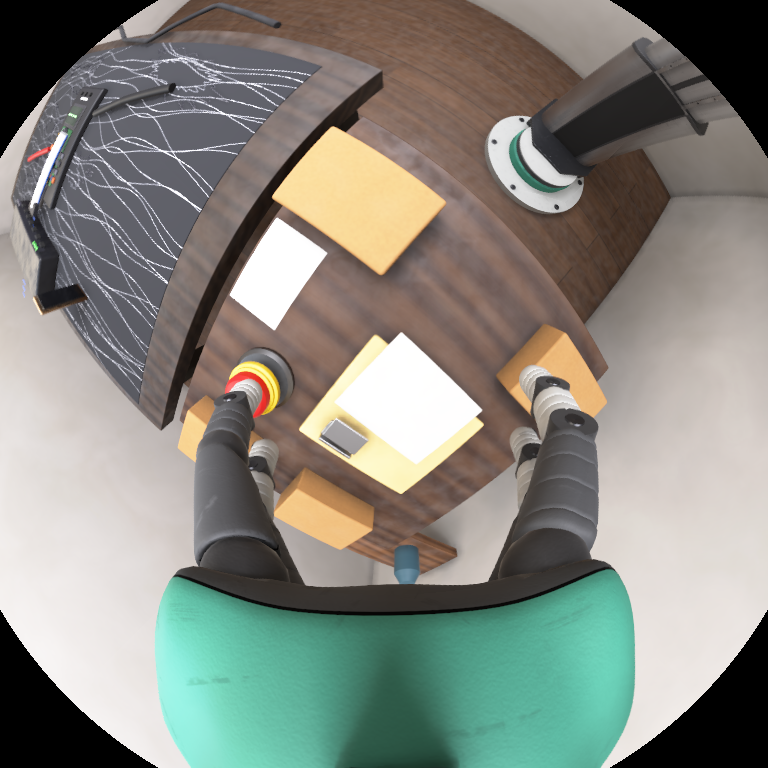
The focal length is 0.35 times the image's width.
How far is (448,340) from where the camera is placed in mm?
353

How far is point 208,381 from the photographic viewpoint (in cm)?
39.0

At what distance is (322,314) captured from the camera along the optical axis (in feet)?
1.126

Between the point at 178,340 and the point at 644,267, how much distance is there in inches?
68.26

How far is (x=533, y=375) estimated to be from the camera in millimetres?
112

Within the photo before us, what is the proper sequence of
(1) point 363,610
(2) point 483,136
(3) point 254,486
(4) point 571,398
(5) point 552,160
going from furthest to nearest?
(2) point 483,136, (5) point 552,160, (4) point 571,398, (3) point 254,486, (1) point 363,610

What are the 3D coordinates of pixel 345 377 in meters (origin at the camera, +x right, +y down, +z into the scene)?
(-0.054, -0.009, 0.371)

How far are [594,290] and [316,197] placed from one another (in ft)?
4.361

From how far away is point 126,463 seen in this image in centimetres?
70.1

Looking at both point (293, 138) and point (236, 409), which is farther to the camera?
point (293, 138)

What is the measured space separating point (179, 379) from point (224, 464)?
0.508 m

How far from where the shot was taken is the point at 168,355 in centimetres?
37.2

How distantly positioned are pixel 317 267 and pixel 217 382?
254mm

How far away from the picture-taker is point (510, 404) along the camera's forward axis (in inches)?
15.34

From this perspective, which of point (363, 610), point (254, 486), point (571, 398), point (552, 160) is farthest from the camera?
point (552, 160)

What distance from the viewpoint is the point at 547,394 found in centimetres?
9.1

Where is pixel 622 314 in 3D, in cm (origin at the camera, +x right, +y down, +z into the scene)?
(104.8, -30.5, 82.2)

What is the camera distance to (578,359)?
11.52 inches

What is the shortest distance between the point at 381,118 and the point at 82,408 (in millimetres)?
1773

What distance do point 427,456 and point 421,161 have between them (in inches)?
17.08

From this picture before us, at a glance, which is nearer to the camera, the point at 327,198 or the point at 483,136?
the point at 327,198

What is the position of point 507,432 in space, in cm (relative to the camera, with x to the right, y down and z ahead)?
(20.6, 8.1, 41.1)

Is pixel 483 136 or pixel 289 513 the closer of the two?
pixel 289 513
